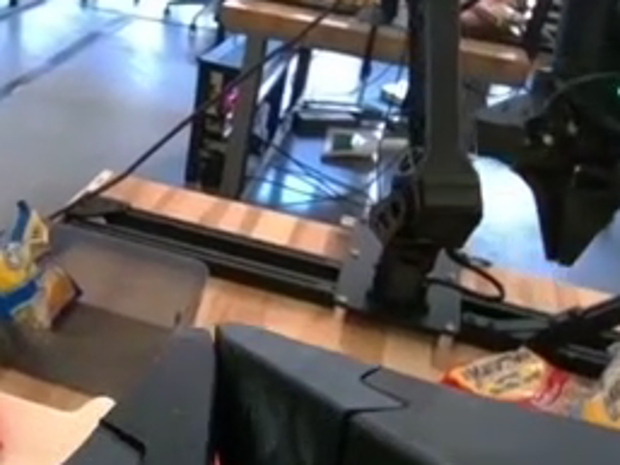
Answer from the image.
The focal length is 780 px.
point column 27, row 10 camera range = 4.67 m.
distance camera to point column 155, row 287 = 0.79 m.
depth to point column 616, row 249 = 2.96 m.
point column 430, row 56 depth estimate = 0.79 m.
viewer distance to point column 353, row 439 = 0.06 m.
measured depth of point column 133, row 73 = 3.96 m.
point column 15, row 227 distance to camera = 0.67 m.
